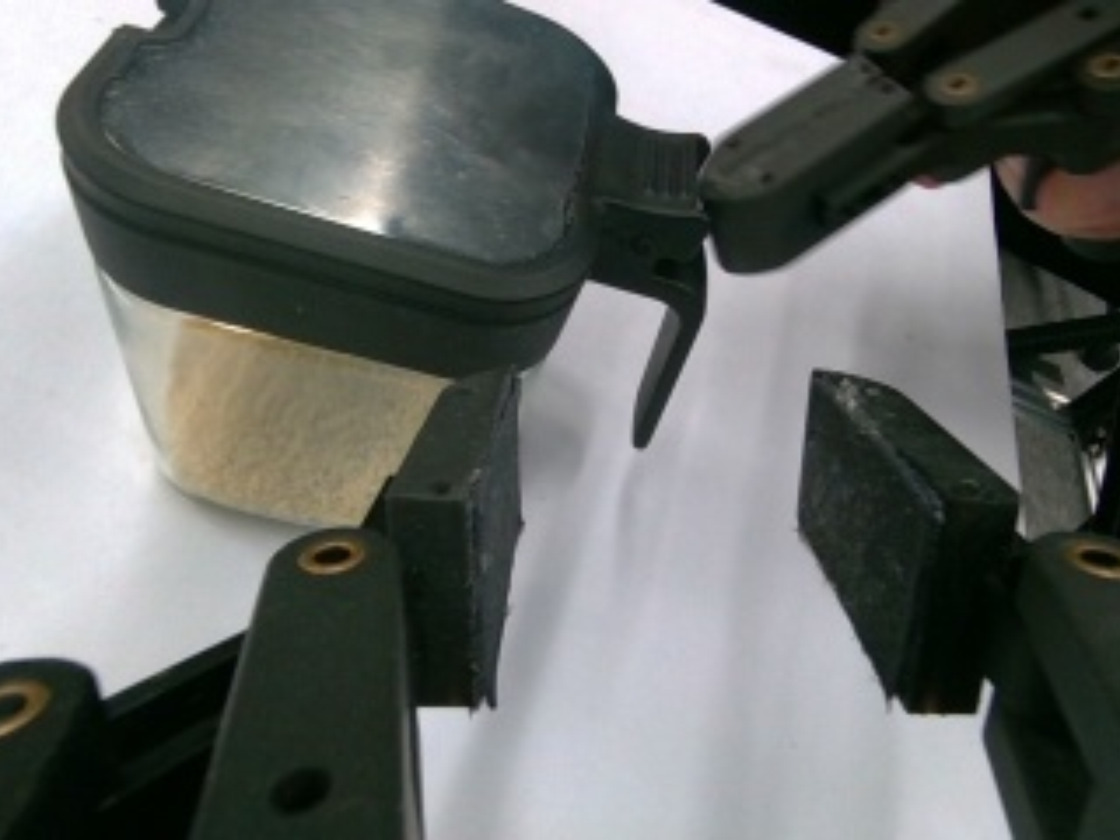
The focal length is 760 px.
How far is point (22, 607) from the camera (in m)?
0.140
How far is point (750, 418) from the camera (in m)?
0.218
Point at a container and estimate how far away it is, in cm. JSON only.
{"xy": [362, 173], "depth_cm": 11.1}
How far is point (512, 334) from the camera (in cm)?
11.2
